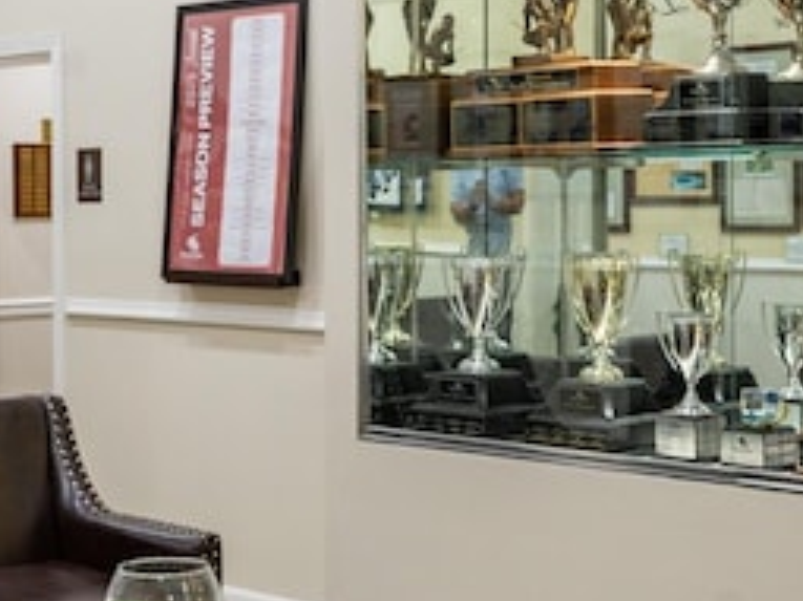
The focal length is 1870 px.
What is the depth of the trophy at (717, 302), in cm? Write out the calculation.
Edges: (706, 251), (721, 400)
Physical span: about 35.2 cm
Span in pixels = sqrt((721 - 706)^2 + (400 - 251)^2) = 150 px
Depth = focal length * physical span / span in pixels = 1870 * 35.2 / 150 = 438.8 cm
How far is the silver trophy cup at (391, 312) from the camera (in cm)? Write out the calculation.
Edges: (393, 245), (393, 361)
Physical span: about 30.6 cm
Span in pixels = 361 - 245 = 116 px
Depth = focal length * physical span / span in pixels = 1870 * 30.6 / 116 = 493.3 cm
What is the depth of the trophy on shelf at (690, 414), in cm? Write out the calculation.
Edges: (694, 311), (686, 460)
Physical span: about 34.9 cm
Span in pixels = sqrt((694 - 686)^2 + (460 - 311)^2) = 149 px
Depth = focal length * physical span / span in pixels = 1870 * 34.9 / 149 = 438.0 cm
